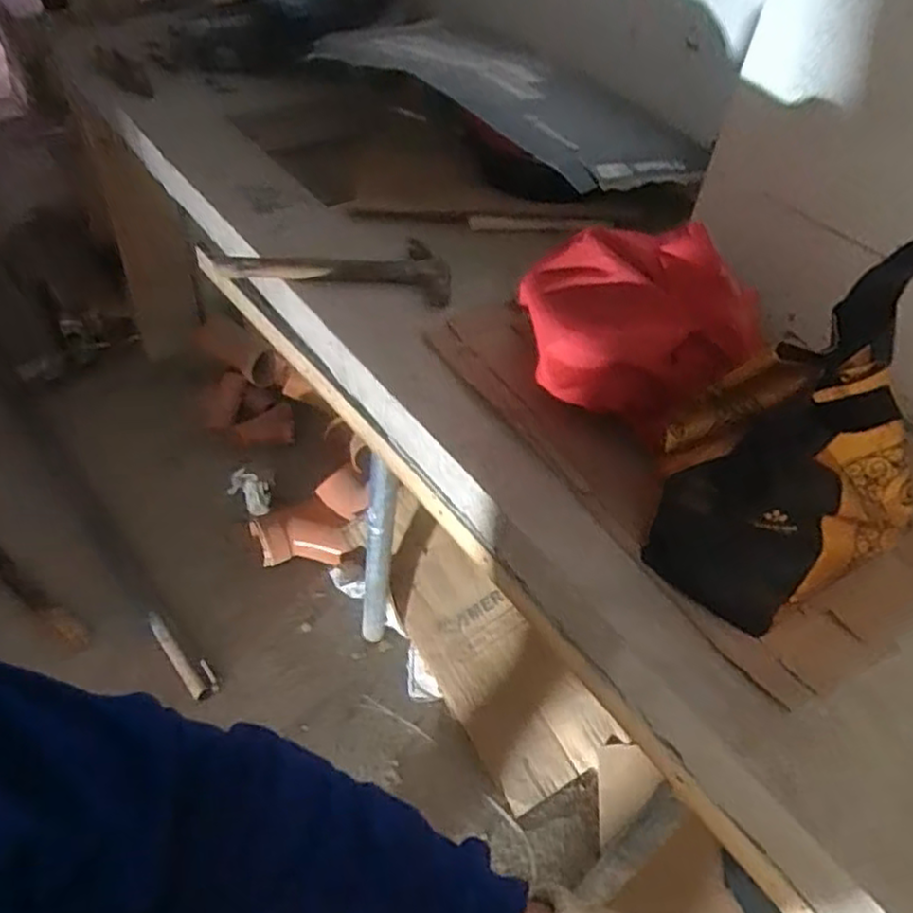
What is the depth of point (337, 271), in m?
1.00
